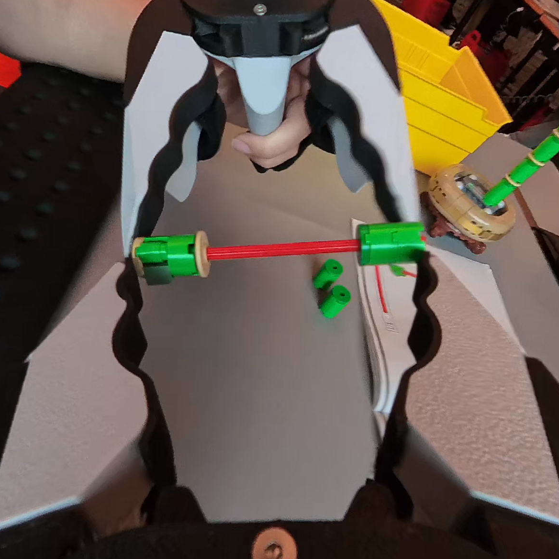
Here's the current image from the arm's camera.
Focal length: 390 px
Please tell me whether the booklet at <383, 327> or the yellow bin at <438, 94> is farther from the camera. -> The yellow bin.
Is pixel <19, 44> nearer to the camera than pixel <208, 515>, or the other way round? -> Pixel <208, 515>.
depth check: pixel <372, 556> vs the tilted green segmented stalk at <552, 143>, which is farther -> The tilted green segmented stalk at <552, 143>.
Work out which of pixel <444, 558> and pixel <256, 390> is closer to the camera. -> Pixel <444, 558>.
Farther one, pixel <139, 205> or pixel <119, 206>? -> Pixel <119, 206>.
